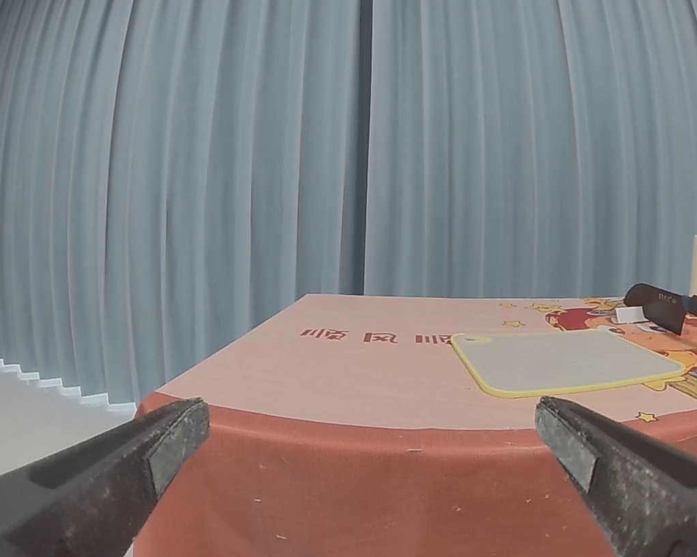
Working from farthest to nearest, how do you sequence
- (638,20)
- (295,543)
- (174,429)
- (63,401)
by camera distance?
(63,401) → (638,20) → (295,543) → (174,429)

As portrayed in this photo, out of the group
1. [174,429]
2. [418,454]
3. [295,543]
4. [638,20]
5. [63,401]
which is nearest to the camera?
[174,429]

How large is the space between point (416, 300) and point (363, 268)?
1.838ft

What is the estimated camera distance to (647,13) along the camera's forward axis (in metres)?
0.974

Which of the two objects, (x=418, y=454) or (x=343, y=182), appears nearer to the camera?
(x=418, y=454)

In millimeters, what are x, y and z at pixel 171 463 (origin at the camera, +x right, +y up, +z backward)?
(-47, -50, -85)

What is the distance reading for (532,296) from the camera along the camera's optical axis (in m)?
1.220

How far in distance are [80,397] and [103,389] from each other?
171 mm

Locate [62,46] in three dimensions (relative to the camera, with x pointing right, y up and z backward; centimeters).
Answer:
(-165.9, 125.9, -140.7)

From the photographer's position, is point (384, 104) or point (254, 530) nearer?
point (254, 530)

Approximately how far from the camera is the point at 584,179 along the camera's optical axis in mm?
1138

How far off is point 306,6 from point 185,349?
1539 mm

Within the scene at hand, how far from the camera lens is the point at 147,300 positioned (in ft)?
4.790

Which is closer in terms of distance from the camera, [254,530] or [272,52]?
[254,530]

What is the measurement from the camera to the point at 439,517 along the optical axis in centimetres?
24.1

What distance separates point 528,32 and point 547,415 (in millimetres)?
1568

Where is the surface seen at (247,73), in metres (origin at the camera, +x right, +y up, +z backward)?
(-0.425, 0.834, -1.279)

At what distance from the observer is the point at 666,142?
106.3cm

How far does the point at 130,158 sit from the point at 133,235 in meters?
0.355

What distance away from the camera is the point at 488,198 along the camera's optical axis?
3.953 feet

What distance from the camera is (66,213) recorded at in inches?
58.93

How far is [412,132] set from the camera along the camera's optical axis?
123.0cm

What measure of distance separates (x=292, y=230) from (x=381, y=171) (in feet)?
1.295
